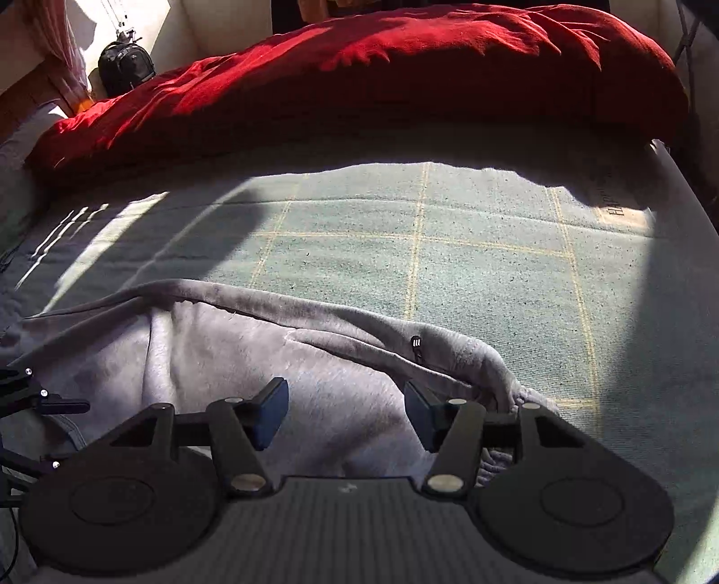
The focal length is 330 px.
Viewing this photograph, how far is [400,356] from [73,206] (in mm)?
981

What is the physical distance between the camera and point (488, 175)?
1.151 ft

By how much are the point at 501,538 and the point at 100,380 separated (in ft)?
1.351

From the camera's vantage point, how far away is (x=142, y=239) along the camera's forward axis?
1.466 feet

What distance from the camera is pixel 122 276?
16.01 inches

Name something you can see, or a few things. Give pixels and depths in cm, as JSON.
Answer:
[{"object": "sweatpants", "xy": [270, 359], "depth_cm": 25.4}, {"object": "red duvet", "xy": [405, 58], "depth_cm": 37.5}, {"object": "black backpack", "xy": [126, 62], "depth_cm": 106.6}]

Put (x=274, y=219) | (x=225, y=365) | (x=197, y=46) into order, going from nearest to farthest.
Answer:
(x=225, y=365), (x=274, y=219), (x=197, y=46)

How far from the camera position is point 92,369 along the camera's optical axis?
1.042 feet

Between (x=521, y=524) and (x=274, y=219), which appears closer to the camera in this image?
(x=521, y=524)

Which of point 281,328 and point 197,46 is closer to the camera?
point 281,328

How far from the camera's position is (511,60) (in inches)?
13.07

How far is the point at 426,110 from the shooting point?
0.428 metres

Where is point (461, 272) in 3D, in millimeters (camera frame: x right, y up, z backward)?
(101, 33, -285)

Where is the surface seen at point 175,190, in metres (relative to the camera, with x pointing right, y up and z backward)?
(-0.305, 0.211, -0.509)

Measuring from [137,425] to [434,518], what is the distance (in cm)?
7.6

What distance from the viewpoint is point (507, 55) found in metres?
0.330

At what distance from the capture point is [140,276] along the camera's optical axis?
39.2 cm

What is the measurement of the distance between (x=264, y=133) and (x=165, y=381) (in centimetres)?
43.0
